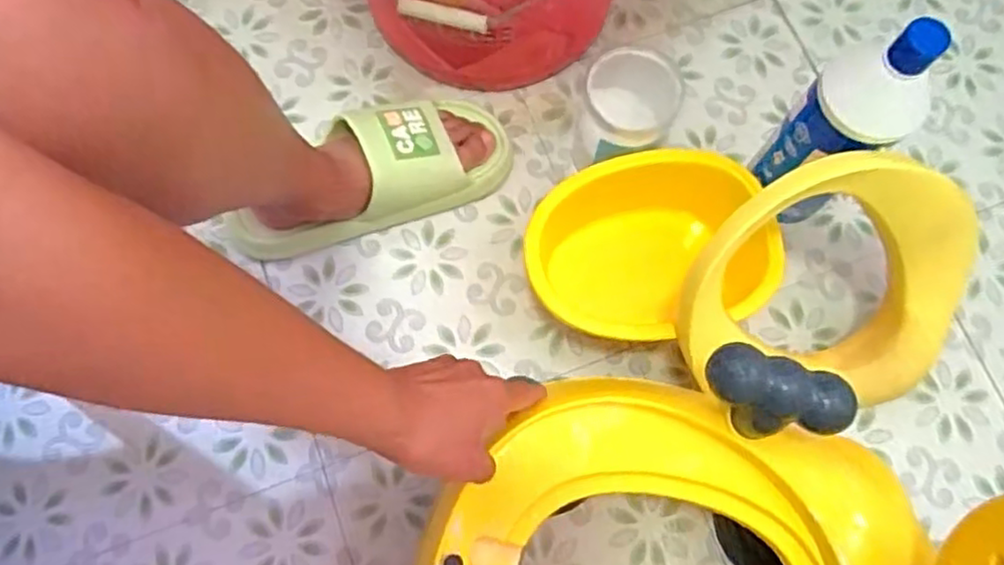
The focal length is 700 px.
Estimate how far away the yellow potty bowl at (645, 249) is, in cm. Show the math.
Edges: (522, 247), (784, 247)
Actual size ≈ 23.5 cm
Size in the image = 784 - 522 = 262 px
Depth = focal length * actual size / size in the image = 700 * 23.5 / 262 = 62.8 cm
